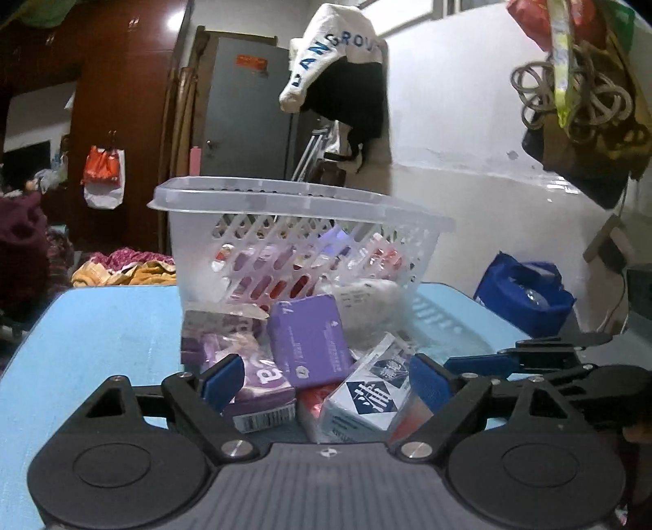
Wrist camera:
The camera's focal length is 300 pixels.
<question>Hooking the blue bag seen at [528, 295] and towing it rightward across the picture would take it which way, toward the centre or away from the centre?</question>
<answer>Away from the centre.</answer>
<question>To get the blue bag seen at [528, 295] more centred, should the arm rotate the camera a bit left?</question>
<answer>No.</answer>
